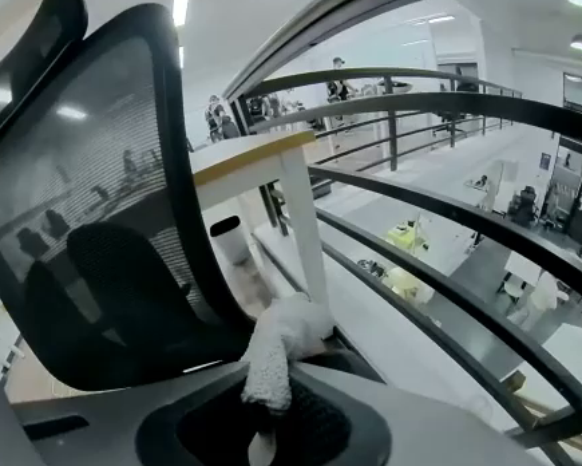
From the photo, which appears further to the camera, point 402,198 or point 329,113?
point 329,113

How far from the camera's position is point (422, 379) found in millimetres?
456

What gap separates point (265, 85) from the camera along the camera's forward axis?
99.5cm

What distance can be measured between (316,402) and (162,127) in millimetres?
271

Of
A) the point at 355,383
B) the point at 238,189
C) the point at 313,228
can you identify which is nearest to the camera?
the point at 355,383

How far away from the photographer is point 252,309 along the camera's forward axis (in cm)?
98.8

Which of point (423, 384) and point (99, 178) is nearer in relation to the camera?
point (99, 178)

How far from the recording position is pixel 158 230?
0.21 meters

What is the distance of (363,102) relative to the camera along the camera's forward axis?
36.5 centimetres

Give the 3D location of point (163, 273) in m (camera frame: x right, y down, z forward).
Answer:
(-0.154, 0.047, 0.214)

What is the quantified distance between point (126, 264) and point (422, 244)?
355.7cm

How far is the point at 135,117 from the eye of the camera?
182 mm

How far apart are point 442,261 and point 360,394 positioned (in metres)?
3.77

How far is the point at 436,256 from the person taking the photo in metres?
2.90

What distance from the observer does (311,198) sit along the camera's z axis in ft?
1.51

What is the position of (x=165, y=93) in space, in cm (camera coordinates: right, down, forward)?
(-13.2, -15.8, 17.9)

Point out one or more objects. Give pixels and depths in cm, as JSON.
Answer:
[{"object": "white cloth", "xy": [277, 347], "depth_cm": 9.0}]

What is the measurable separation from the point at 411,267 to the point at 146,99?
0.57 m
